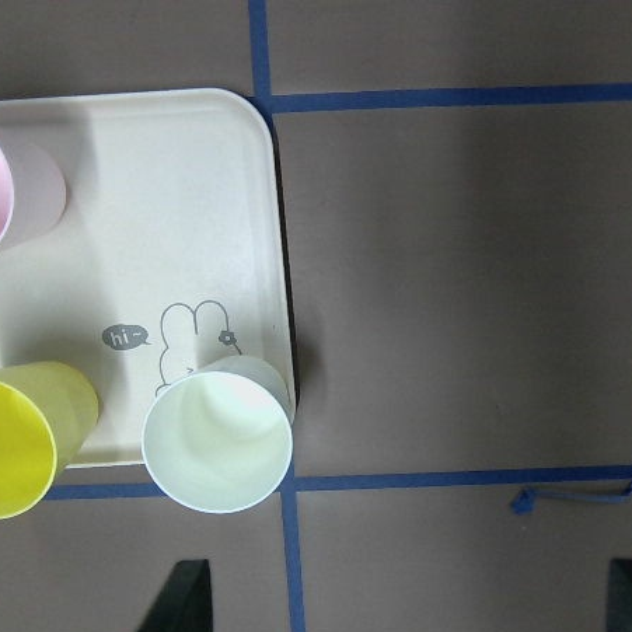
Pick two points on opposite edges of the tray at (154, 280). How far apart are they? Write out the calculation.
Actual size ≈ 22.5 cm
Edge pixels: (87, 97), (109, 464)
Apparent size = √((109 - 87)² + (464 - 97)²) = 368 px
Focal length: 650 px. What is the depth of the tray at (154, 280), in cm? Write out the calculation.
Distance from the camera = focal length × actual size / apparent size = 650 × 22.5 / 368 = 39.7 cm
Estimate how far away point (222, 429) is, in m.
0.416
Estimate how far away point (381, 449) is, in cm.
42.4
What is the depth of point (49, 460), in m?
0.381
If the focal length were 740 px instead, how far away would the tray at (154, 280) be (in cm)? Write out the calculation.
Distance from the camera = focal length × actual size / apparent size = 740 × 22.5 / 368 = 45.2 cm
